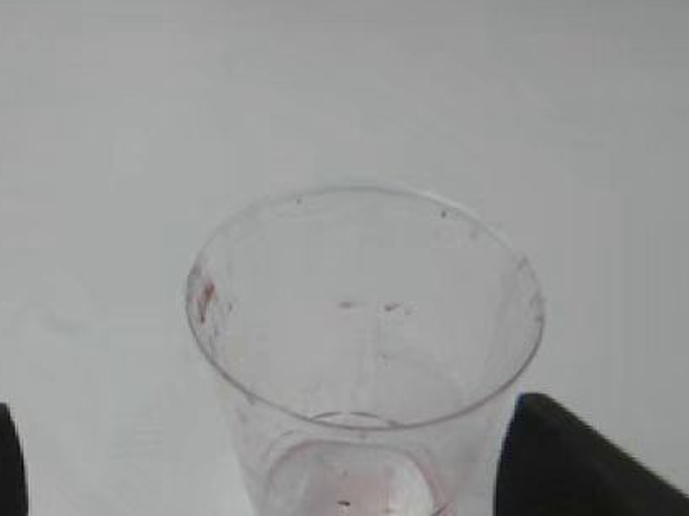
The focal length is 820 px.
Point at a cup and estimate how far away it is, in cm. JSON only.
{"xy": [366, 379], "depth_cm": 25.6}
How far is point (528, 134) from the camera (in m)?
0.351
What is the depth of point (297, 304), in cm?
21.9
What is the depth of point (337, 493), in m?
0.168
